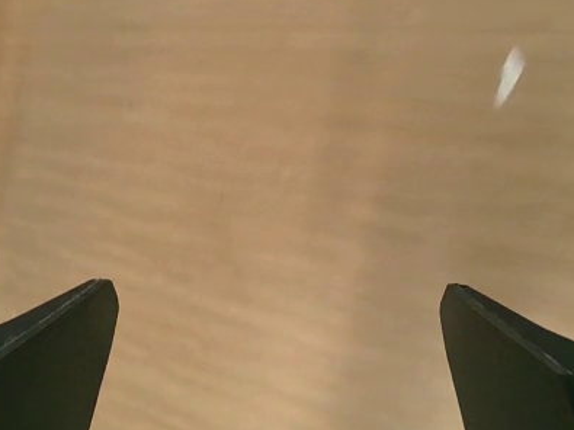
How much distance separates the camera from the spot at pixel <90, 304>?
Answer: 13.0 cm
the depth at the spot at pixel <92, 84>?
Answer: 49.7 cm
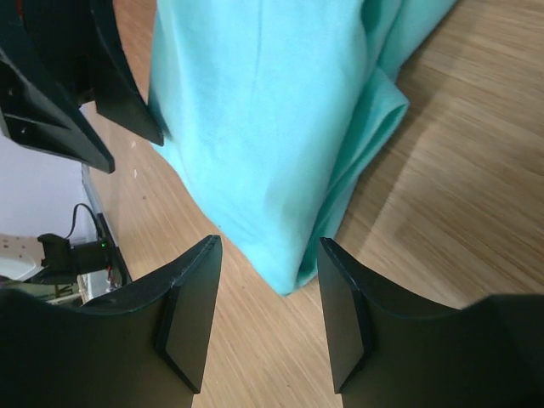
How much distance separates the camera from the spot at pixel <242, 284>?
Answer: 27.3 cm
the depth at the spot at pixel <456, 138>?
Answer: 12.5 cm
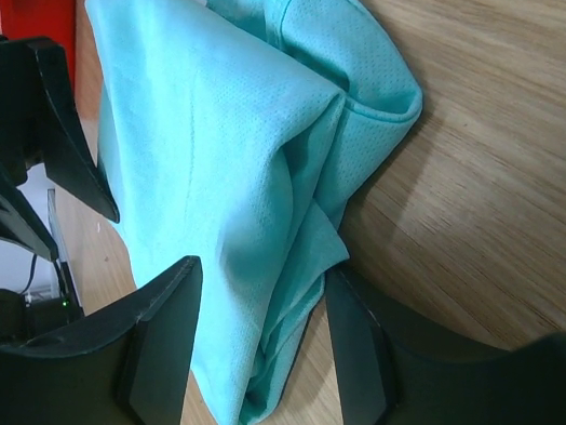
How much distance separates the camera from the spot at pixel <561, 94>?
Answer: 8.9 cm
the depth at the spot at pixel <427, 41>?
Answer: 11.3 cm
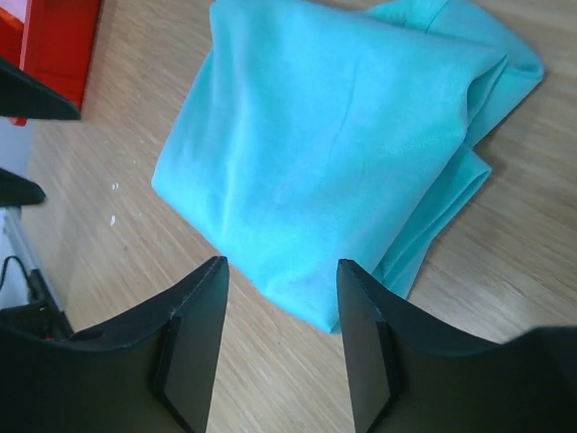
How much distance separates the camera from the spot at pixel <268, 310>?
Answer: 30.5 cm
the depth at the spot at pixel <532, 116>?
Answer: 18.2 cm
